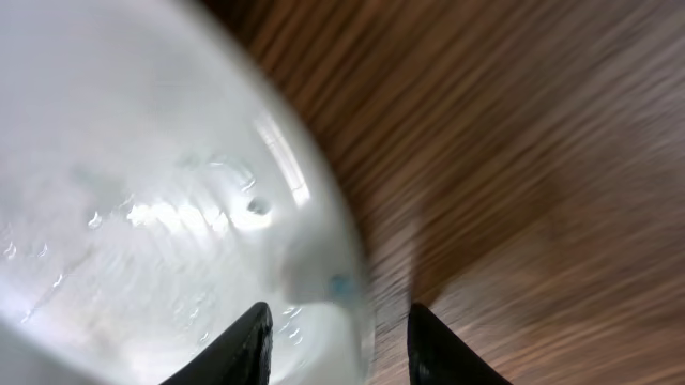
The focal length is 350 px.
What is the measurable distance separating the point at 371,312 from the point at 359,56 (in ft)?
0.229

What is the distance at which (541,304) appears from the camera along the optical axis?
0.291ft

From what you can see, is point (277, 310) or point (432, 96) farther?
point (277, 310)

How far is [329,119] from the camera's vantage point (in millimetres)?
79

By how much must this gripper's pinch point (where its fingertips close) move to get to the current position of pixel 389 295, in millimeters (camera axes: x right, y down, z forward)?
(14, -5, 3)

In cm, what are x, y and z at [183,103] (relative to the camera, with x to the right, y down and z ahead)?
(-3.6, -2.0, 8.0)

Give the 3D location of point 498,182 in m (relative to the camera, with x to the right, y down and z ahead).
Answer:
(0.035, -0.002, 0.076)

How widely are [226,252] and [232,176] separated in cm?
2.5

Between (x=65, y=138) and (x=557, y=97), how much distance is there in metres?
0.118

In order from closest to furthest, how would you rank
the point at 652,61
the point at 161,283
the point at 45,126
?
1. the point at 652,61
2. the point at 45,126
3. the point at 161,283

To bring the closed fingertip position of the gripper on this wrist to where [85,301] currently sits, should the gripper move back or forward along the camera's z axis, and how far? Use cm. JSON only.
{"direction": "forward", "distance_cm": 3.0}

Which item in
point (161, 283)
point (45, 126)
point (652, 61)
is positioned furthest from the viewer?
point (161, 283)

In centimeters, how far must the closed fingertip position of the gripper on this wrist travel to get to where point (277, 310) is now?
2.0

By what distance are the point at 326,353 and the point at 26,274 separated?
0.113 meters

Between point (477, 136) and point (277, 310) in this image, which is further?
point (277, 310)

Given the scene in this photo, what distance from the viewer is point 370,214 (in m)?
0.087

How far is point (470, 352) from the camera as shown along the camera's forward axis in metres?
0.066

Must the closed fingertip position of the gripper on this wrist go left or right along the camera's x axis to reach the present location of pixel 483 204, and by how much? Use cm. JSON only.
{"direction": "right", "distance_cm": 3.3}

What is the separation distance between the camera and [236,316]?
0.108 m

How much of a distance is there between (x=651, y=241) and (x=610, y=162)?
2.2 cm

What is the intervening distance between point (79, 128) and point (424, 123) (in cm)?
8.6

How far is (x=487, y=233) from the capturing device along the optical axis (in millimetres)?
83

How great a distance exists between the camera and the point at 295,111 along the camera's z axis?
3.12 inches

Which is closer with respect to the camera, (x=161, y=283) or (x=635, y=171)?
(x=635, y=171)

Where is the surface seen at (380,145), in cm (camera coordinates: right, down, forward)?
(0.9, -1.0, 7.9)

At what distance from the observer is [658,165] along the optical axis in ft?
0.226

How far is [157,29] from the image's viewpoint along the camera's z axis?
7.3 cm
